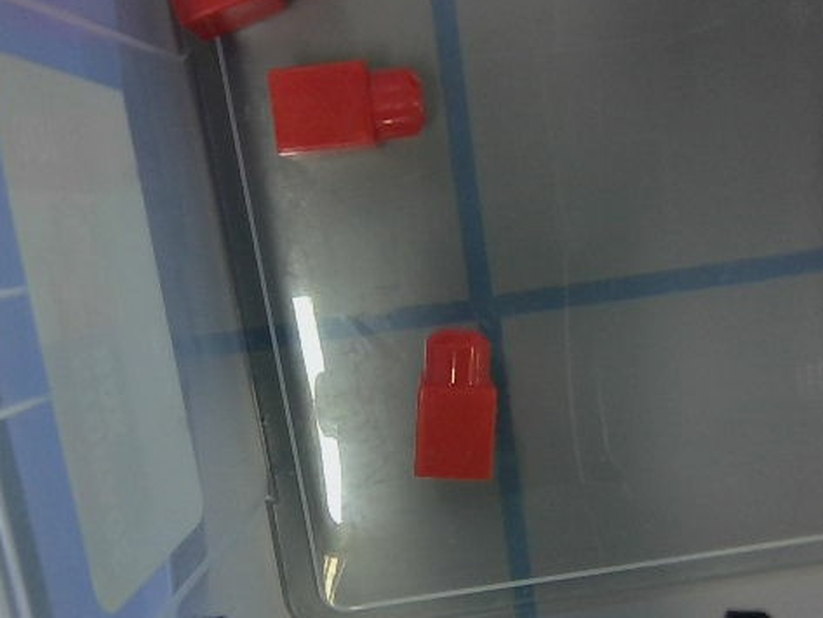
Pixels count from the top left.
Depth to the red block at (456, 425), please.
About 0.318 m
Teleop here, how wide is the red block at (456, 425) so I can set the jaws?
About 0.031 m
